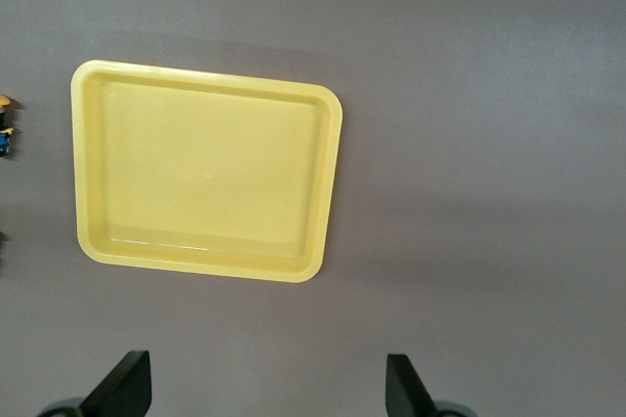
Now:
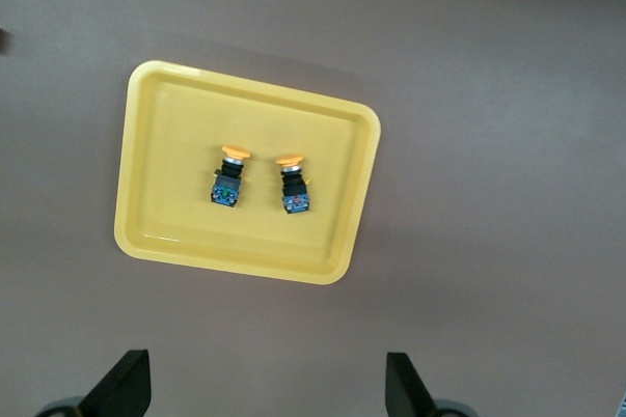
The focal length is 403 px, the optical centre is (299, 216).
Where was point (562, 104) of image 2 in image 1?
[563, 62]
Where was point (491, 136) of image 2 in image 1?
[478, 107]
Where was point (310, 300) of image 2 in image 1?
[289, 298]
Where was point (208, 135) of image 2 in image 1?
[162, 133]
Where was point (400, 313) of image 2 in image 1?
[389, 309]
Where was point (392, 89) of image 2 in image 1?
[356, 65]
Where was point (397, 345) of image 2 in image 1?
[388, 343]
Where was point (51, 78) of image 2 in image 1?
[1, 88]
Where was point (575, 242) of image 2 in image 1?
[591, 221]
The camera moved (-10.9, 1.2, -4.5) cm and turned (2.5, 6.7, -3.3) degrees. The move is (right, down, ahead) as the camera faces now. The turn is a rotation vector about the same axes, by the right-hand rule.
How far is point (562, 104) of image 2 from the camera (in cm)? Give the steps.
In image 1: (563, 62)
Lens distortion: small
Corrected for the turn = (563, 62) rotated by (-2.5, -6.7, 3.3) degrees = (504, 104)
Disparity in x = 504 − 562 = -58 px
Pixels from centre = 504 − 299 = 205 px
Depth = (focal length × move right − pixels from centre × move ahead) ÷ disparity = (403 × (-10.9) − 205 × (-4.5)) ÷ (-58) = (-4392.7 − (-922.5)) ÷ (-58) = -3470.2 ÷ (-58) = 59.8 cm
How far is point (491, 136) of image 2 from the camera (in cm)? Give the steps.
In image 1: (478, 107)
Lens distortion: small
Corrected for the turn = (478, 107) rotated by (-2.5, -6.7, 3.3) degrees = (428, 139)
Disparity in x = 428 − 491 = -63 px
Pixels from centre = 428 − 299 = 129 px
Depth = (focal length × move right − pixels from centre × move ahead) ÷ disparity = (403 × (-10.9) − 129 × (-4.5)) ÷ (-63) = (-4392.7 − (-580.5)) ÷ (-63) = -3812.2 ÷ (-63) = 60.5 cm
